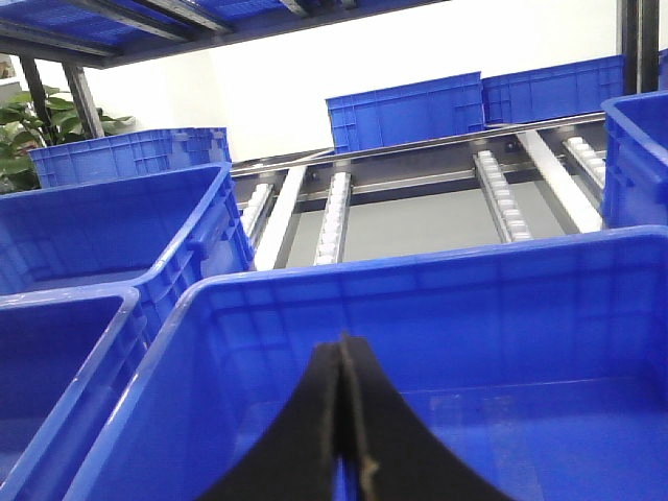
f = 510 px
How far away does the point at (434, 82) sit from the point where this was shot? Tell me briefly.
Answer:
From the viewpoint of this photo, the point at (434, 82) is 129.9 cm away.
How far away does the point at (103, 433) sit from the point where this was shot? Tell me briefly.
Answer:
From the viewpoint of this photo, the point at (103, 433) is 33.3 cm away.
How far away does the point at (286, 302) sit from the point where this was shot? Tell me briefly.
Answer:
From the viewpoint of this photo, the point at (286, 302) is 46.9 cm away.
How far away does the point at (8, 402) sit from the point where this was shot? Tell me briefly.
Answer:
From the viewpoint of this photo, the point at (8, 402) is 55.5 cm away.
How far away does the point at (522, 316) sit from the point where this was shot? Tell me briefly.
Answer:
From the viewpoint of this photo, the point at (522, 316) is 45.4 cm away.
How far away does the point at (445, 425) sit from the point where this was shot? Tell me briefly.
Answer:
From the viewpoint of this photo, the point at (445, 425) is 47.2 cm away.
